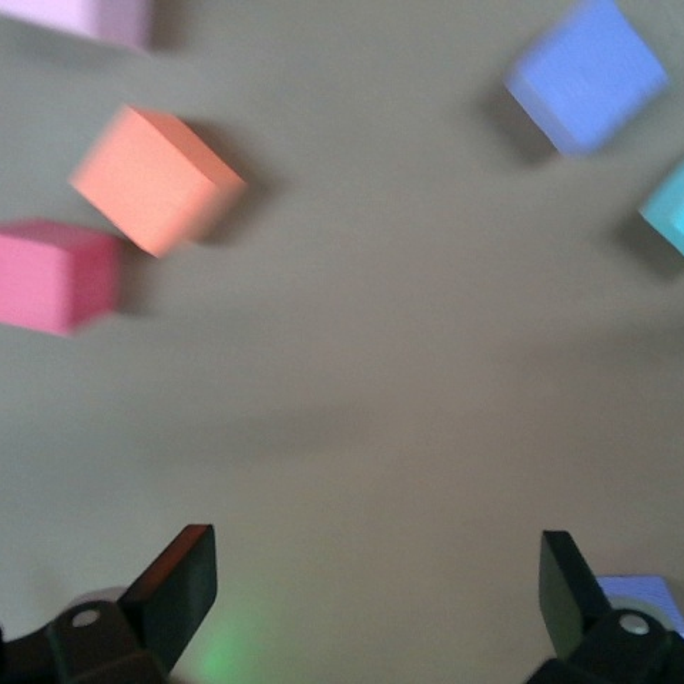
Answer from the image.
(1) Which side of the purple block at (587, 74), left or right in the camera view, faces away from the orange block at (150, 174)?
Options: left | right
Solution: right
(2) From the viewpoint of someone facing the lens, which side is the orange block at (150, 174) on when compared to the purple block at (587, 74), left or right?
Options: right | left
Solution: right
